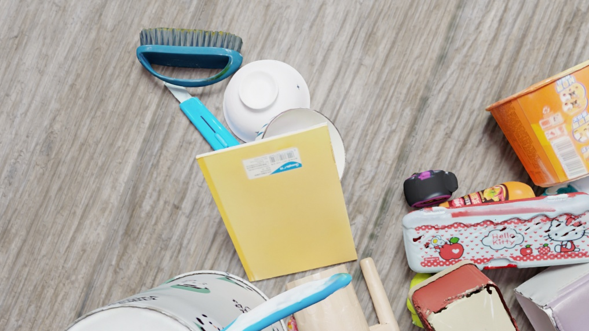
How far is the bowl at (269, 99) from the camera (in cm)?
68.1
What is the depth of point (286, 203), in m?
0.61
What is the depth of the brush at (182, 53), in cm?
70.2
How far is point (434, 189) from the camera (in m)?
0.63
